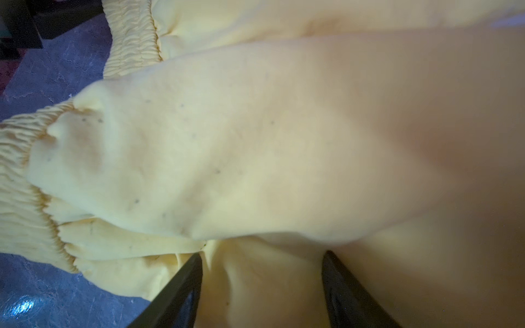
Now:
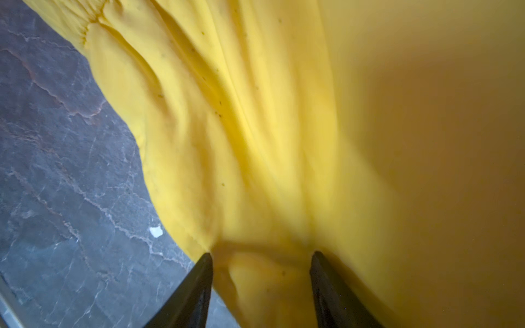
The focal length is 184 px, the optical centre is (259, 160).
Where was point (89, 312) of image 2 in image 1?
out of view
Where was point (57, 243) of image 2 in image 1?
out of view
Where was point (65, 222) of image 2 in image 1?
out of view
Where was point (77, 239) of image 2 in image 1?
out of view
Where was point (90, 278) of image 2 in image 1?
out of view
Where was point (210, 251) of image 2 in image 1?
moved
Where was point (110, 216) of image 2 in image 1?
out of view
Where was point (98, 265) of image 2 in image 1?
out of view
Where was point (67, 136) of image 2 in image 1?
[75, 295]
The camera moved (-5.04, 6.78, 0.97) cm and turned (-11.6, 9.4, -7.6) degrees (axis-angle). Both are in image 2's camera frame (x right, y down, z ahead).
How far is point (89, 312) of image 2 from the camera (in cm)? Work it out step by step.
Same point in image 1: out of view, so can't triangulate
Estimated depth ≈ 12.4 cm
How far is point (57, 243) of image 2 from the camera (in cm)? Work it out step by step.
Same point in image 1: out of view, so can't triangulate
Estimated depth ≈ 12.9 cm
